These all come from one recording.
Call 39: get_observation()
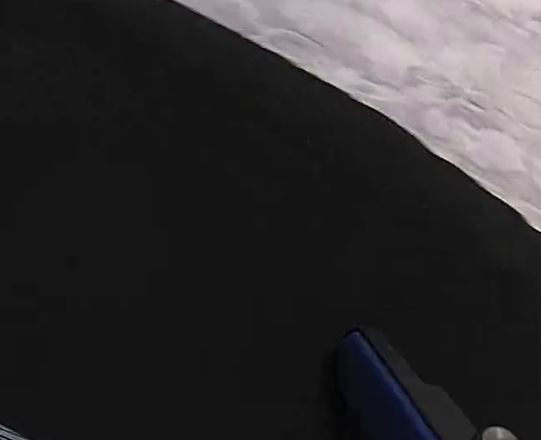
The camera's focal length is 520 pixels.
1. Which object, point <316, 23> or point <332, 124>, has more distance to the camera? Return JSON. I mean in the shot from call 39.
{"value": "point <316, 23>"}
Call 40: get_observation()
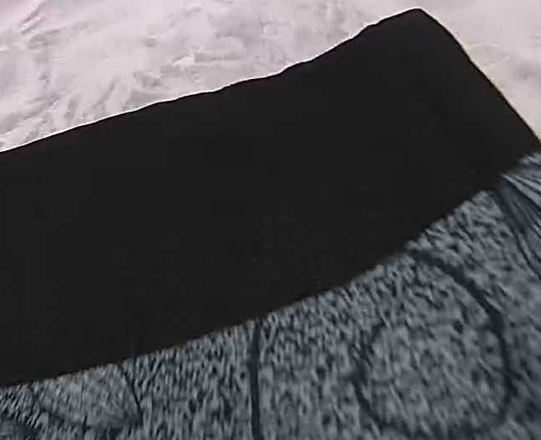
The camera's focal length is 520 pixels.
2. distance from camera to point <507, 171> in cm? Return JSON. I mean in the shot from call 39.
{"value_cm": 19}
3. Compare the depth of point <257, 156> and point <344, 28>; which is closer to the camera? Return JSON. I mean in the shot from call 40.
{"value": "point <257, 156>"}
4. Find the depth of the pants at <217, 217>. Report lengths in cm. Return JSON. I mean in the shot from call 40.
{"value_cm": 13}
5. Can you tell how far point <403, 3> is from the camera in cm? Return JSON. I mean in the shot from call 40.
{"value_cm": 21}
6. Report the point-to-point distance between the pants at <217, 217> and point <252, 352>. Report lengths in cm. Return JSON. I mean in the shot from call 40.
{"value_cm": 4}
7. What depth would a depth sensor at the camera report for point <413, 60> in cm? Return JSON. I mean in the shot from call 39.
{"value_cm": 21}
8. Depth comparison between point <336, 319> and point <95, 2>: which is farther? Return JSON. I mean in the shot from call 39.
{"value": "point <95, 2>"}
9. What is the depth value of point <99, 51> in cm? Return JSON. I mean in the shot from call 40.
{"value_cm": 25}
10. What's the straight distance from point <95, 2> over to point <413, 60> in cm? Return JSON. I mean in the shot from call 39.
{"value_cm": 13}
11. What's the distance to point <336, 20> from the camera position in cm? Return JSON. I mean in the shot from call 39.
{"value_cm": 20}
